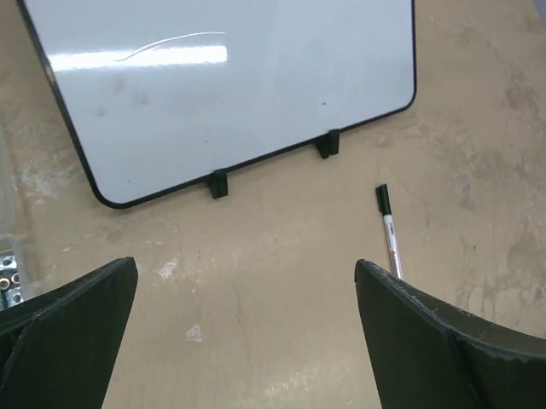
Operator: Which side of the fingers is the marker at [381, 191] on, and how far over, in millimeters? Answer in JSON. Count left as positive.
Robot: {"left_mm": -162}
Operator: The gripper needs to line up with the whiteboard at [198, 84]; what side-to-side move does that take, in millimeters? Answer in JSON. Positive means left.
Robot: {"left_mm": 53}
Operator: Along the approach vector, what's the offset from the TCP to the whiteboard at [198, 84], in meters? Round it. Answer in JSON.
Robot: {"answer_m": 0.24}
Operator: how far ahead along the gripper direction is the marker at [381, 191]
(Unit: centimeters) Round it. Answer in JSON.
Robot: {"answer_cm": 25}
